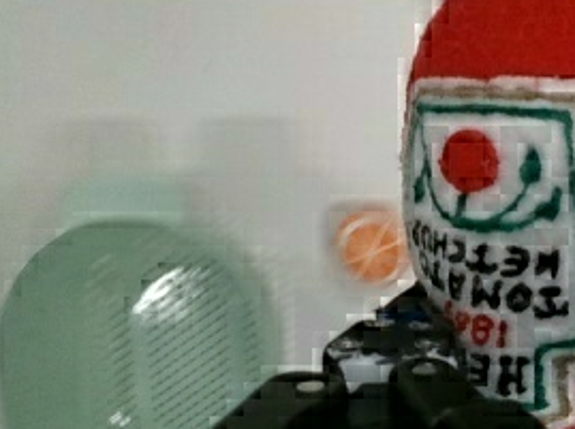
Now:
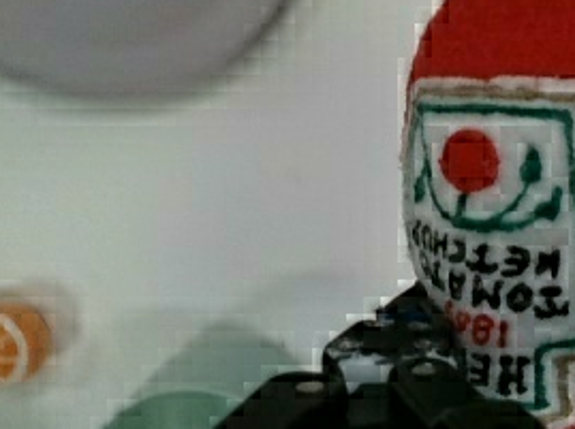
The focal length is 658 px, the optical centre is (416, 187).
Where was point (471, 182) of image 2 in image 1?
moved
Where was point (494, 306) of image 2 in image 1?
moved
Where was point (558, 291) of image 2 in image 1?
moved
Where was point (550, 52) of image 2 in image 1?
moved
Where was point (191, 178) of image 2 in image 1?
out of view
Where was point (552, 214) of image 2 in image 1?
moved
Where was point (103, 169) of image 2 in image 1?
out of view
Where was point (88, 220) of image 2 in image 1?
out of view
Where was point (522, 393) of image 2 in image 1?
moved
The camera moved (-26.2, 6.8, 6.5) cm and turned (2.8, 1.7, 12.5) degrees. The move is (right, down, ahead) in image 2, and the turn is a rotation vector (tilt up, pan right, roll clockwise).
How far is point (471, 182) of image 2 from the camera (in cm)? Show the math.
In image 1: it moved, so can't triangulate
Depth by eye ≈ 11.7 cm
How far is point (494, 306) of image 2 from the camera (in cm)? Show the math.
In image 1: it moved, so can't triangulate
Depth by eye ≈ 12.2 cm
